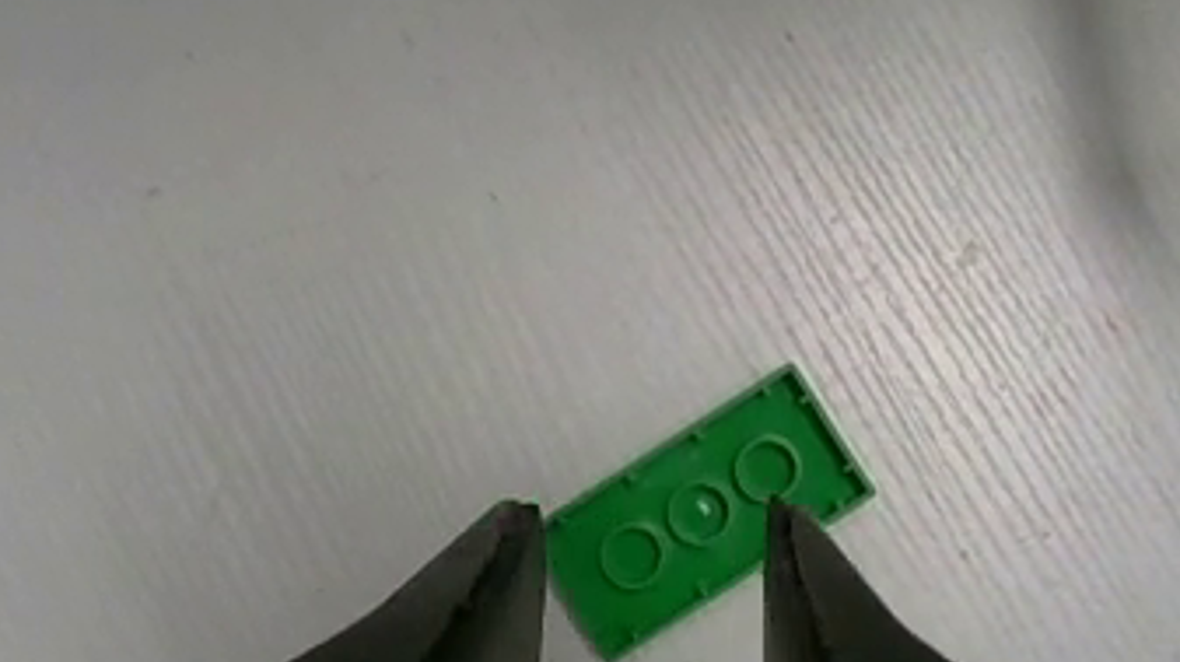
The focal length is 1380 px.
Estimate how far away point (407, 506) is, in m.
0.29
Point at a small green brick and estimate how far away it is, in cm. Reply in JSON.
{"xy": [674, 530], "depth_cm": 27.9}
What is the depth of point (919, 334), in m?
0.29
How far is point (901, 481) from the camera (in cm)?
28.7
